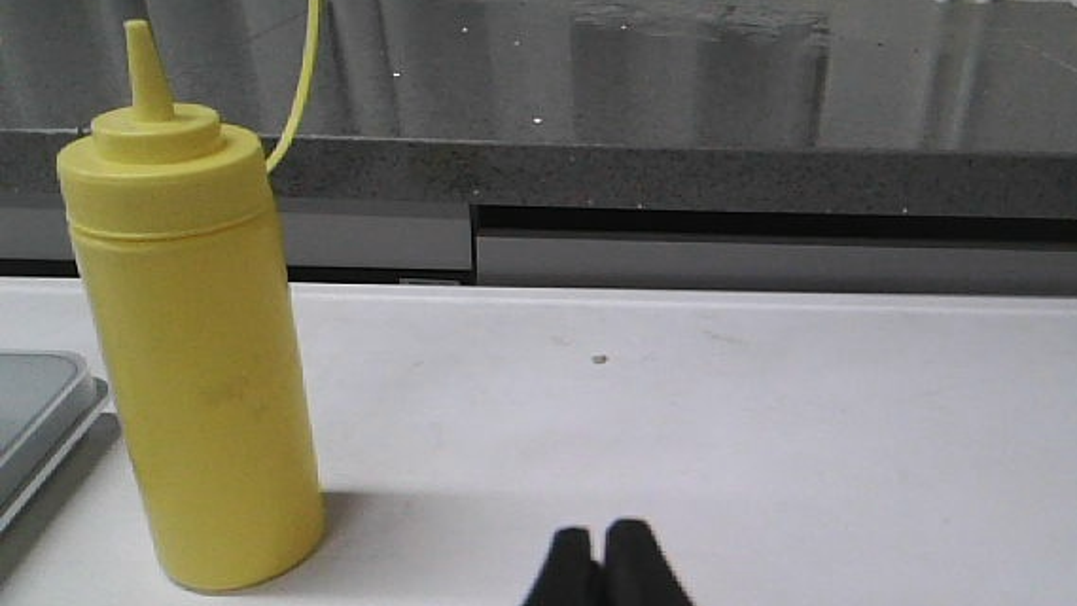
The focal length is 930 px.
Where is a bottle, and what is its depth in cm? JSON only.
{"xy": [175, 226], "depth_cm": 28.5}
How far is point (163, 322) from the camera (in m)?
0.296
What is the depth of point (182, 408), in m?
0.312
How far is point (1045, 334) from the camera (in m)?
0.548
